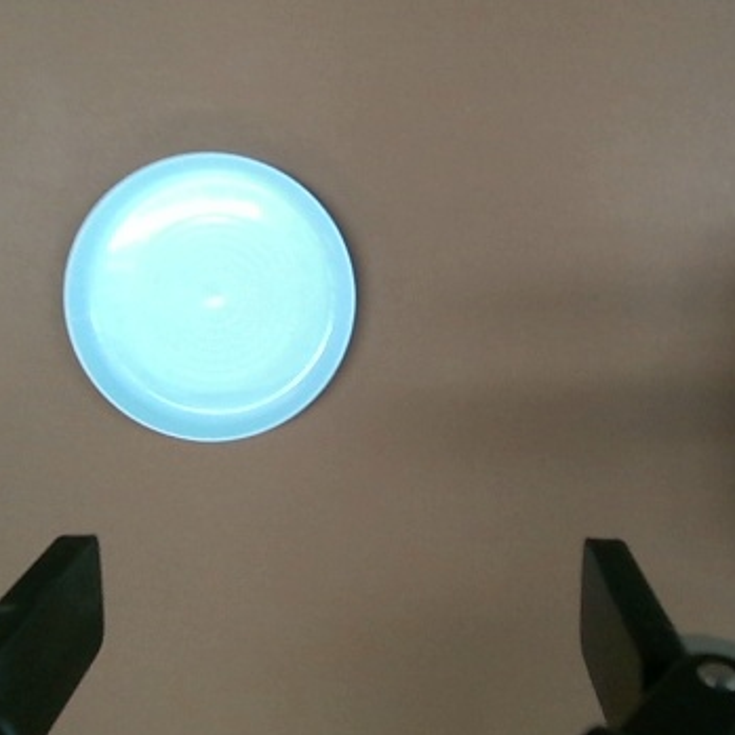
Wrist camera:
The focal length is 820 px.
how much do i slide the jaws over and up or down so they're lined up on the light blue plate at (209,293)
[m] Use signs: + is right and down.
[-0.110, -0.018]
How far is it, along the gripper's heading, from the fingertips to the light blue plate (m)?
0.373
